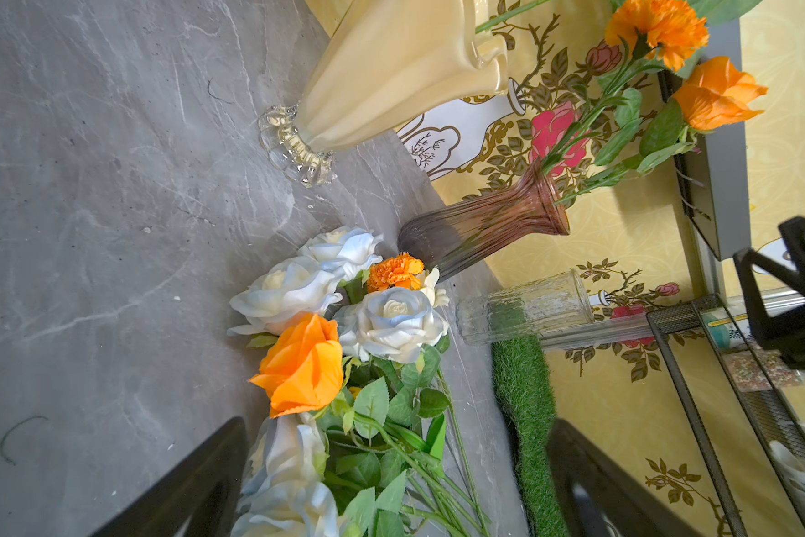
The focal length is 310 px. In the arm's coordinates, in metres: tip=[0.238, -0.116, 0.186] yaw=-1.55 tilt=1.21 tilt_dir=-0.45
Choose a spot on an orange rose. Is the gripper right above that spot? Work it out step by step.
Orange rose: pixel (300, 377)
Going straight down, the gripper lands at: (178, 442)
Offset right in the picture ≈ 0.035 m
Offset up in the picture ≈ 0.033 m
Picture right, in the arm's axes = (cos(yaw), sin(yaw)) = (cos(-1.55), sin(-1.55)) = (0.021, -1.000)
Picture up, in the arm's axes = (-sin(yaw), cos(yaw)) = (1.000, 0.021)
Move = offset right · picture right + offset up · picture up = 0.035 · (0.021, -1.000) + 0.033 · (1.000, 0.021) = (0.034, -0.034) m
Goal = tip + move = (0.238, -0.116) + (0.034, -0.034) = (0.272, -0.150) m
Distance to move = √(0.034² + (-0.034)²) = 0.048 m
Lined up (within 0.02 m)? 0.048 ≥ 0.02, so no
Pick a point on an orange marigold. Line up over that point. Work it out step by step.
Orange marigold: pixel (662, 18)
Going straight down, the gripper lands at: (178, 442)
Offset right in the picture ≈ 0.151 m
Offset up in the picture ≈ 0.275 m
Picture right, in the arm's axes = (cos(yaw), sin(yaw)) = (cos(-1.55), sin(-1.55)) = (0.021, -1.000)
Picture up, in the arm's axes = (-sin(yaw), cos(yaw)) = (1.000, 0.021)
Move = offset right · picture right + offset up · picture up = 0.151 · (0.021, -1.000) + 0.275 · (1.000, 0.021) = (0.278, -0.145) m
Goal = tip + move = (0.238, -0.116) + (0.278, -0.145) = (0.516, -0.261) m
Distance to move = √(0.278² + (-0.145)²) = 0.314 m
Lined up to begin with (within 0.02 m)? 0.314 ≥ 0.02, so no
